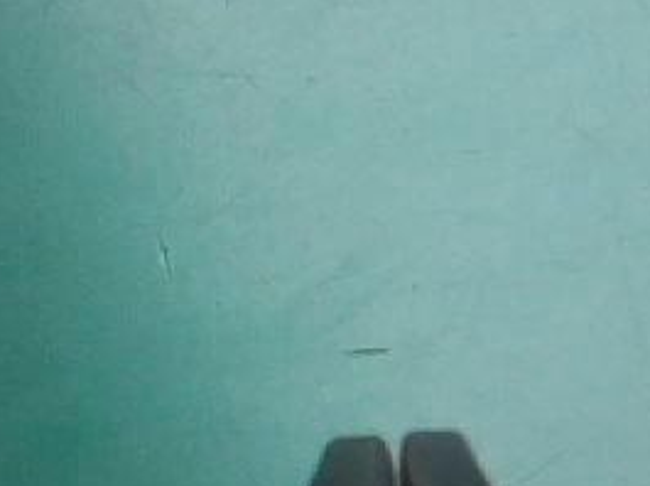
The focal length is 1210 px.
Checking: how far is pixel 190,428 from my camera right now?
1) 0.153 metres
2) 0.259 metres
2
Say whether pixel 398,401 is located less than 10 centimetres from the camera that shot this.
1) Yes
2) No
2
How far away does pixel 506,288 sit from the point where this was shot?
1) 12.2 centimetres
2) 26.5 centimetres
2
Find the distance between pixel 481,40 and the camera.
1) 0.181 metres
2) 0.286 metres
2
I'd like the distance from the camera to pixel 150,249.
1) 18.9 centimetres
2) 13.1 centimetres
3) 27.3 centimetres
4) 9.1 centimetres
3
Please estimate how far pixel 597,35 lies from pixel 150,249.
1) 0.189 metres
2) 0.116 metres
2
